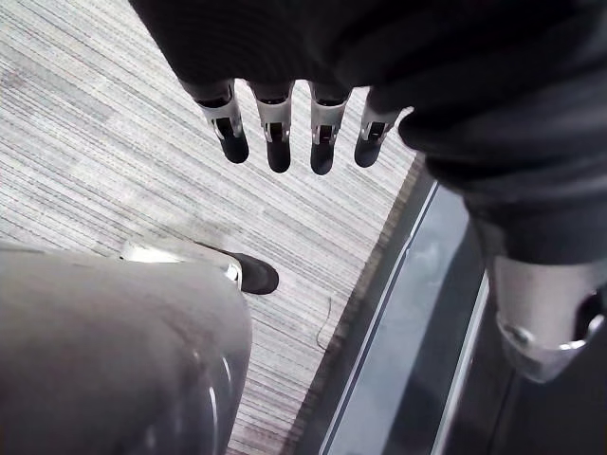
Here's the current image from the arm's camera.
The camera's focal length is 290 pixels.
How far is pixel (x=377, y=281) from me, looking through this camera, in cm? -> 57.5 cm
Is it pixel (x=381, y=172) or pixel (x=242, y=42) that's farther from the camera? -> Pixel (x=381, y=172)
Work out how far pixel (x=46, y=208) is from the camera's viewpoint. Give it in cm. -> 47.4 cm
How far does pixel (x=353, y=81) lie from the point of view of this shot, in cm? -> 6.9 cm
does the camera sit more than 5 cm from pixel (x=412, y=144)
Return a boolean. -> True
